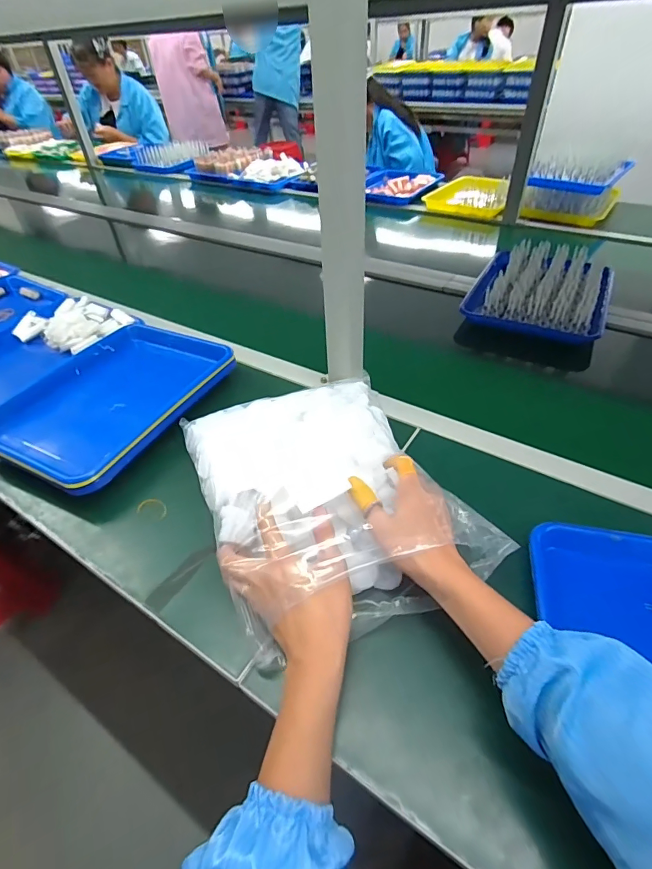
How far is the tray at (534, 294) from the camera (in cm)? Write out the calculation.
Endpoints: (467, 293), (606, 321)
Actual span ~ 26.6 cm
Span in pixels = sqrt((606 - 467)**2 + (321 - 293)**2) = 142 px
Focal length ~ 430 px
Depth = focal length * actual span / span in pixels = 430 * 26.6 / 142 = 80.5 cm
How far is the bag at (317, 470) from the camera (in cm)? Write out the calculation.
Endpoints: (246, 632), (515, 542)
Actual span ~ 32.7 cm
Span in pixels = sqrt((515 - 246)**2 + (632 - 542)**2) = 284 px
Depth = focal length * actual span / span in pixels = 430 * 32.7 / 284 = 49.5 cm
